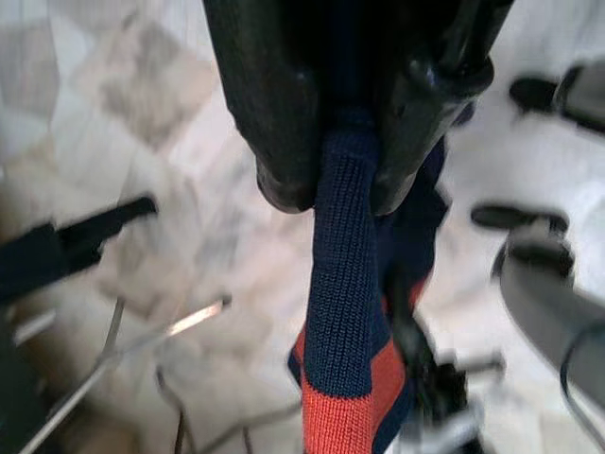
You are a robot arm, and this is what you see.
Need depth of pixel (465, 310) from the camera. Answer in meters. 0.953 meters
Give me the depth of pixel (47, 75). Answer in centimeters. 106.3 centimeters
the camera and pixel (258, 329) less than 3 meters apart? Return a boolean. True
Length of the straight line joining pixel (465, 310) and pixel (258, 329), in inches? 23.5 inches
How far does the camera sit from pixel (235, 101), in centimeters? 6.3 centimeters
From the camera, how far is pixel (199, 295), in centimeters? 117.9 centimeters
